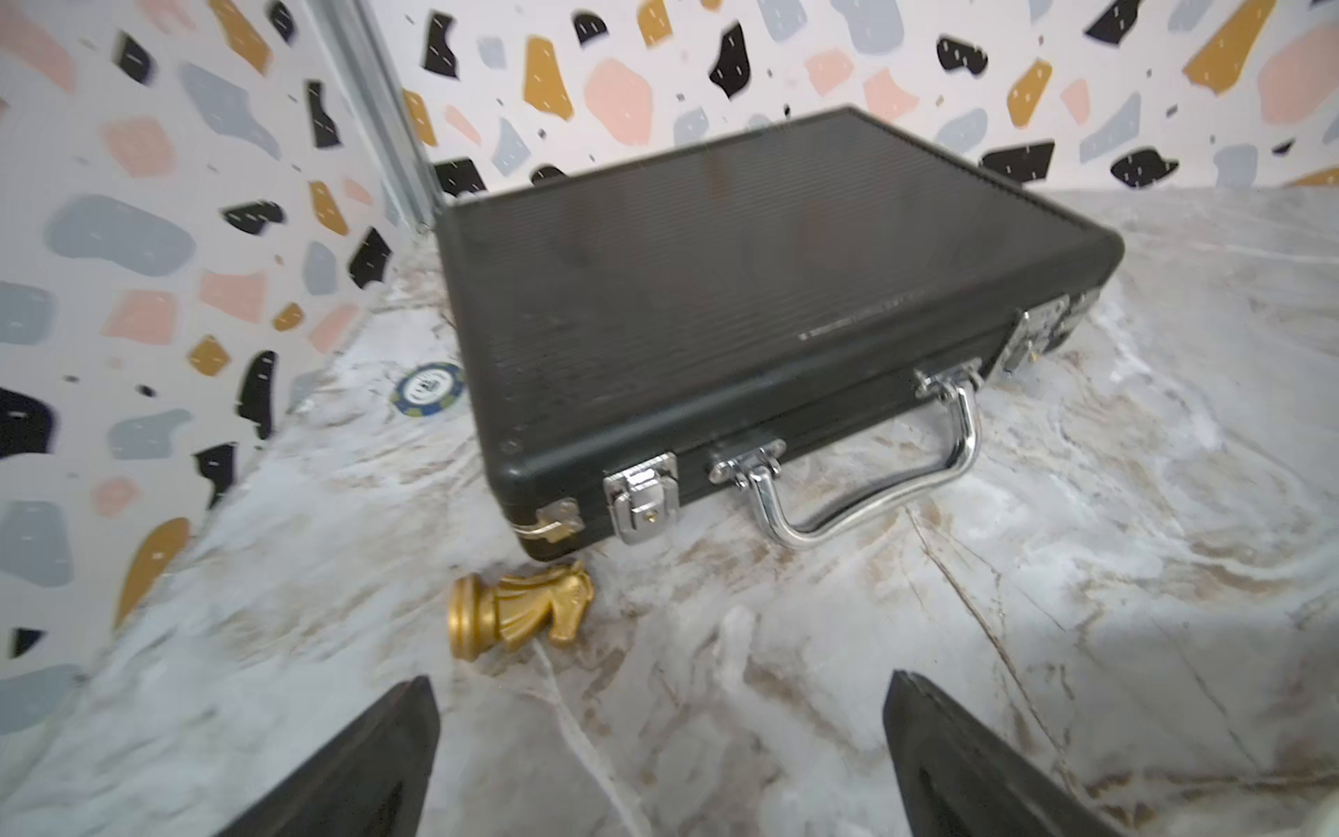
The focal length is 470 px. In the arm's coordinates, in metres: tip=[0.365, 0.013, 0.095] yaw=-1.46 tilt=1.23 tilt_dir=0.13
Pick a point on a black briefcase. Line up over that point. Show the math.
Black briefcase: pixel (713, 303)
Where the gripper would land: (673, 780)
Error right in the image ≈ 0.023 m
Error up in the image ≈ 0.144 m
Image right, in the arm's axes = (cos(yaw), sin(yaw)) = (cos(-1.46), sin(-1.46)) = (0.111, -0.994)
Image up, in the arm's axes = (-sin(yaw), cos(yaw)) = (0.994, 0.111)
Move = error right * image right + error up * image up = 0.023 * (0.111, -0.994) + 0.144 * (0.994, 0.111) = (0.146, -0.007) m
Goal = tip + move = (0.365, 0.013) + (0.146, -0.007) = (0.511, 0.006) m
Distance to move = sqrt(0.146^2 + (-0.007)^2) = 0.146 m
Already lined up (within 0.02 m)? 0.146 >= 0.02, so no
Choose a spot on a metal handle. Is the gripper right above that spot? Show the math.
Metal handle: pixel (755, 469)
Where the gripper would land: (673, 780)
Error right in the image ≈ 0.036 m
Error up in the image ≈ 0.090 m
Image right, in the arm's axes = (cos(yaw), sin(yaw)) = (cos(-1.46), sin(-1.46)) = (0.111, -0.994)
Image up, in the arm's axes = (-sin(yaw), cos(yaw)) = (0.994, 0.111)
Move = error right * image right + error up * image up = 0.036 * (0.111, -0.994) + 0.090 * (0.994, 0.111) = (0.093, -0.026) m
Goal = tip + move = (0.365, 0.013) + (0.093, -0.026) = (0.458, -0.013) m
Distance to move = sqrt(0.093^2 + (-0.026)^2) = 0.097 m
Lined up (within 0.02 m)? 0.097 >= 0.02, so no
